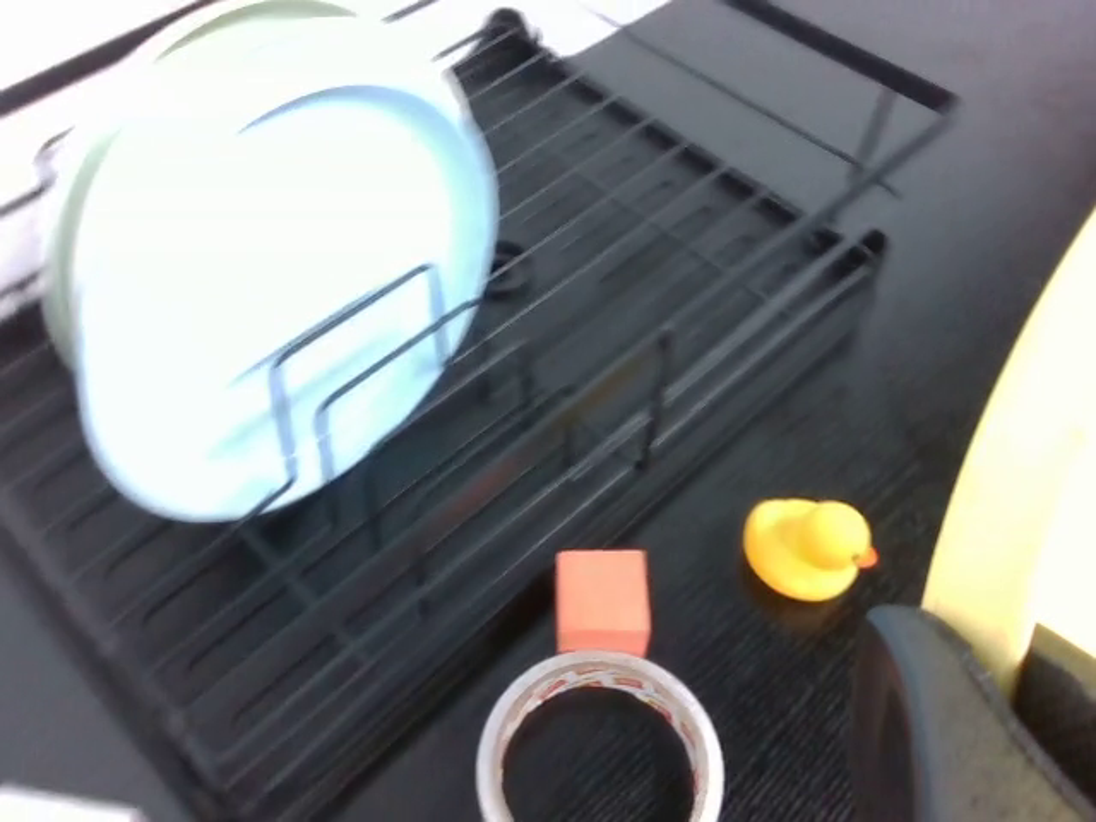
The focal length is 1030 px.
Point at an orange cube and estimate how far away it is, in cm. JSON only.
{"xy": [603, 601], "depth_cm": 43.3}
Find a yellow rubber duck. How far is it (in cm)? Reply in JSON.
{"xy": [805, 548], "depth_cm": 45.4}
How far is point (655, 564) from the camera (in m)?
0.482
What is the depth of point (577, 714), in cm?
43.6
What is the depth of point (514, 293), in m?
0.579
